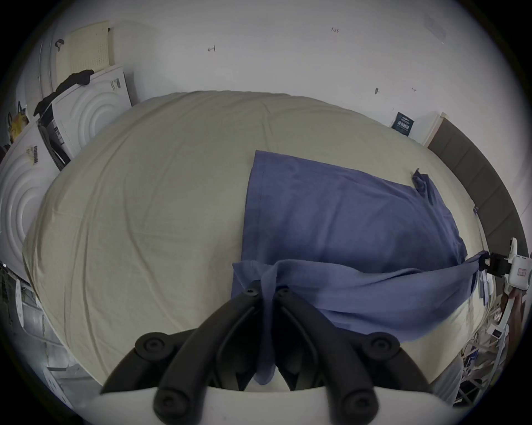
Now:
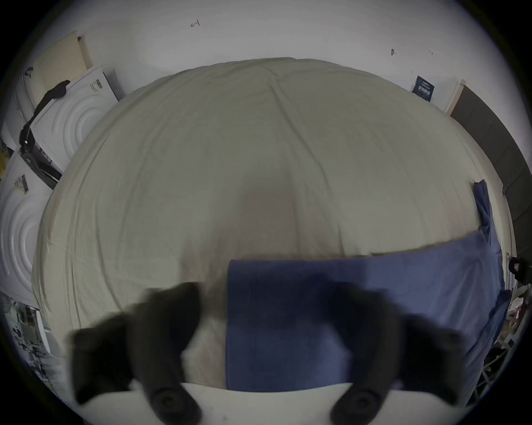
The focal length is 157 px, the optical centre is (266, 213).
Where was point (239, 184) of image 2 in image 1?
[246, 196]
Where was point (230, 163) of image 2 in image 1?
[241, 186]
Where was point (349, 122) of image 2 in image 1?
[312, 164]
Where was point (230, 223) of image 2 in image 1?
[241, 212]
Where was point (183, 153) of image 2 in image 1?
[214, 177]
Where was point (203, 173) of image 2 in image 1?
[227, 189]
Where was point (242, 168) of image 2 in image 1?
[248, 189]
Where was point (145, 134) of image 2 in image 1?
[183, 157]
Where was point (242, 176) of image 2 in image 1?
[247, 192]
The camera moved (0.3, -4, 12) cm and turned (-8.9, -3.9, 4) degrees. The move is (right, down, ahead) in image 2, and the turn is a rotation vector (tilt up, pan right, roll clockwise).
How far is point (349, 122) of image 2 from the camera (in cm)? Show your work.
Match in image 1: (312, 164)
Lens distortion: too large to triangulate
Depth by eye ≈ 15.1 cm
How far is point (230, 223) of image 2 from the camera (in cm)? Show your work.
Match in image 1: (241, 212)
Lens distortion: small
With the camera's turn undone = (241, 212) rotated by (8.9, 3.9, -4) degrees = (251, 189)
Disparity in y = 189 − 223 = -34 px
Pixels from centre = 189 − 213 = -24 px
Depth = (focal length × move down − pixels from centre × move ahead) ÷ disparity = (157 × (-4) − (-24) × 12) ÷ (-34) = (-628 − (-288)) ÷ (-34) = -340 ÷ (-34) = 10.0 cm
